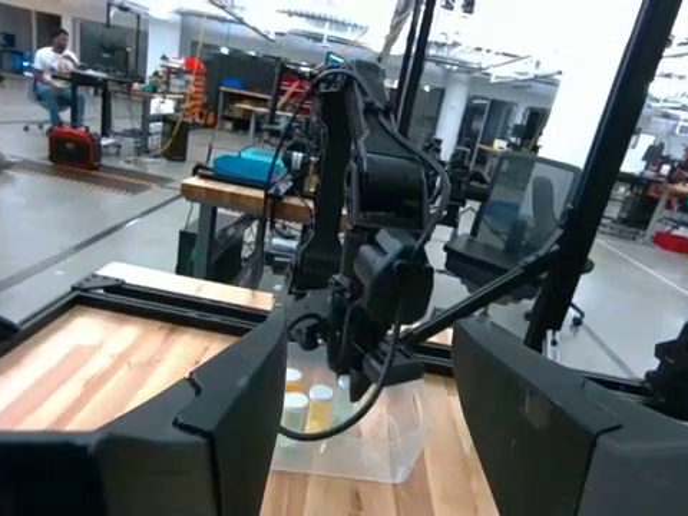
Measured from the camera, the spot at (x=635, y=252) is 526.3 cm away.
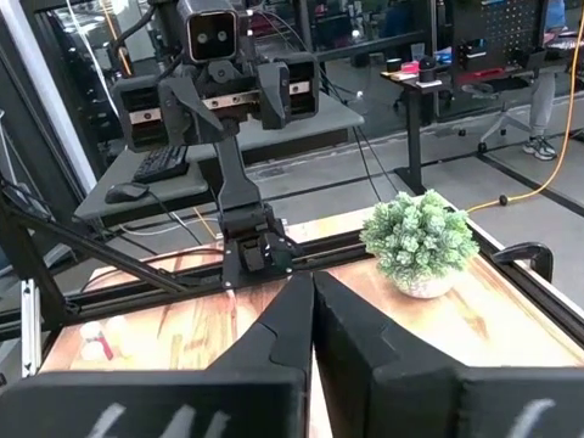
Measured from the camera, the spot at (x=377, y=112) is 372.3 cm away.
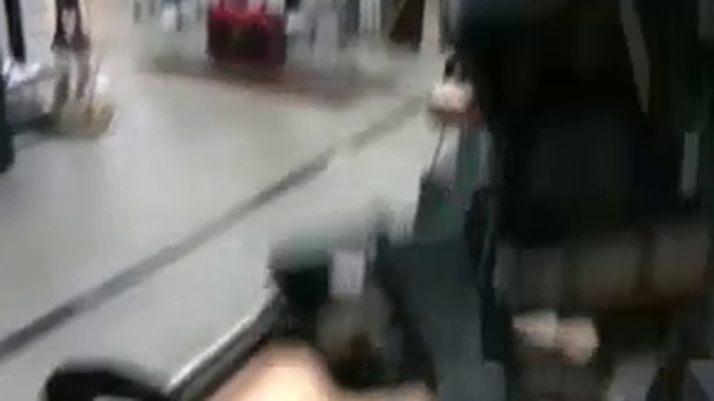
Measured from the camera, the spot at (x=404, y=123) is 450.1 cm away.
